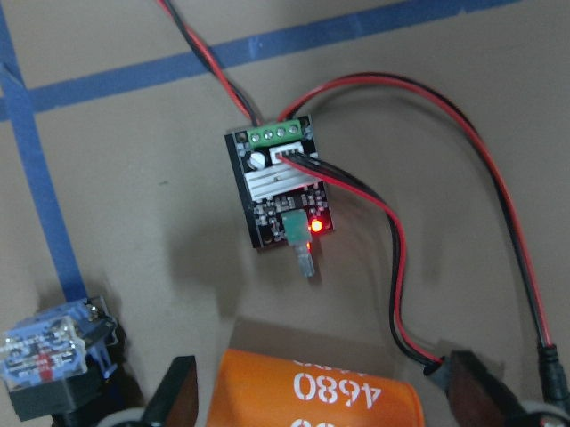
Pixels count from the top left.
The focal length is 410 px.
What about the single red light @ <313, 227>, within 11 centimeters of the jaw tips? yes
